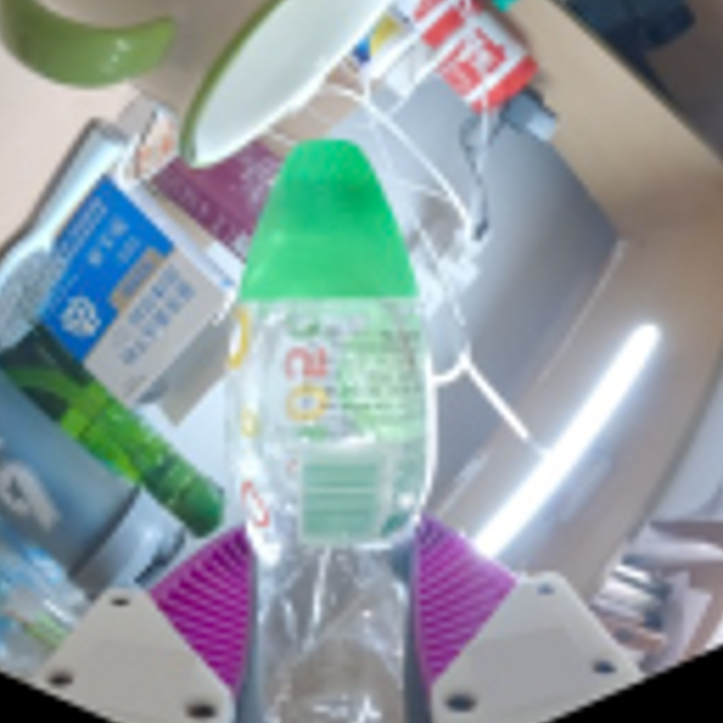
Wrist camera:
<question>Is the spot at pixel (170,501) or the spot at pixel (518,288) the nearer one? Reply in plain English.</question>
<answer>Comparing the spot at pixel (170,501) with the spot at pixel (518,288), the nearer to the camera is the spot at pixel (170,501).</answer>
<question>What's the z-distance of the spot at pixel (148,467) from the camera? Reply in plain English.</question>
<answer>From where the picture was taken, the spot at pixel (148,467) is about 37.4 centimeters away.</answer>
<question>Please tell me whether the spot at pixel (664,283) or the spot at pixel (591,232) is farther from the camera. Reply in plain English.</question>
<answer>From the camera's viewpoint, the farther of the spot at pixel (664,283) and the spot at pixel (591,232) is the spot at pixel (591,232).</answer>
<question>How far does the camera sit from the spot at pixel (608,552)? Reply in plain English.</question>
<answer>The spot at pixel (608,552) lies at roughly 31.3 centimeters from the camera.</answer>
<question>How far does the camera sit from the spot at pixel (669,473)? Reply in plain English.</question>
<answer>The z-distance from the camera to the spot at pixel (669,473) is 31.7 centimeters.</answer>
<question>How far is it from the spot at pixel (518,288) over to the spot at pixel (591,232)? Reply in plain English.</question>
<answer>The distance of the spot at pixel (518,288) from the spot at pixel (591,232) is about 19.1 centimeters.</answer>
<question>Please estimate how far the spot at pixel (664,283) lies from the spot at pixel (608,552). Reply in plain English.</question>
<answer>The spot at pixel (664,283) and the spot at pixel (608,552) are 31.6 centimeters apart.</answer>
